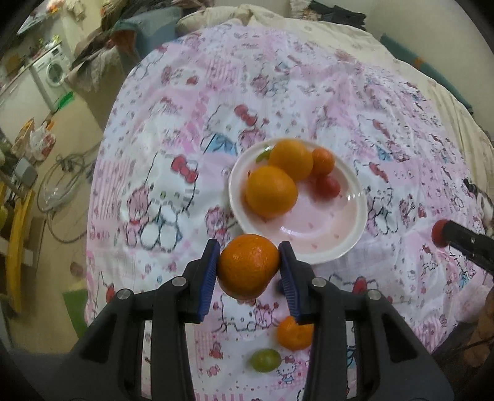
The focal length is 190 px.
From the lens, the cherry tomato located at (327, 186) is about 25 centimetres away.
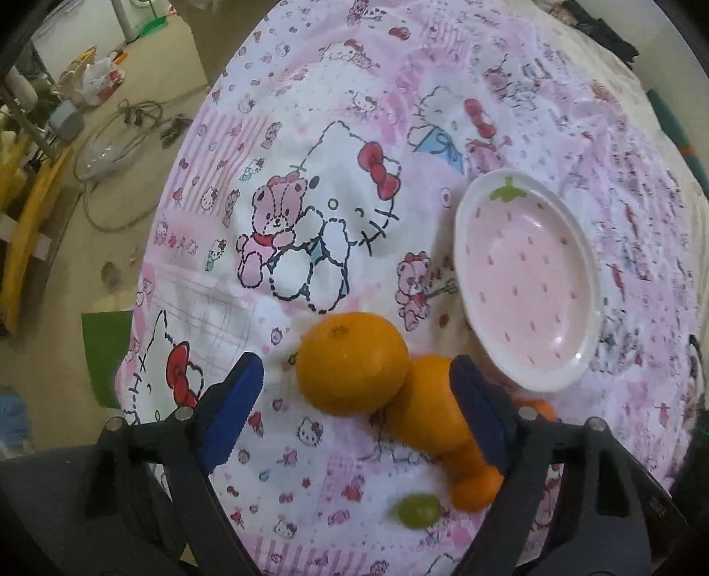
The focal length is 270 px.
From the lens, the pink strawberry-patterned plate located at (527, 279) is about 22 centimetres away.
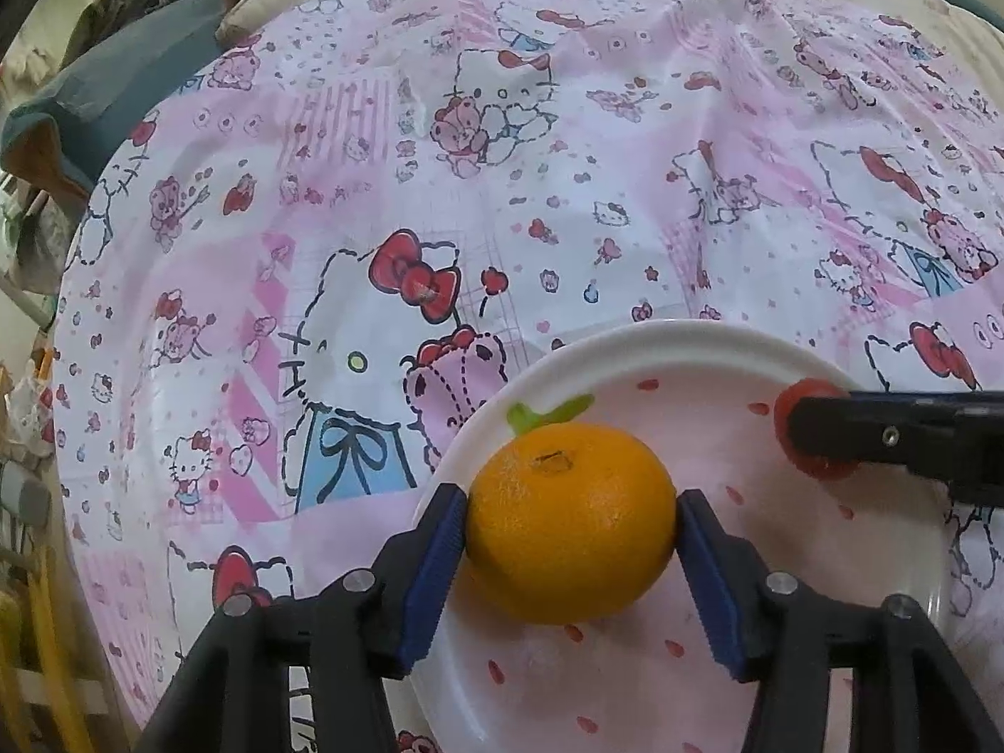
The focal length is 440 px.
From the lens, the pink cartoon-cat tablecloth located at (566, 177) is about 20 centimetres away.
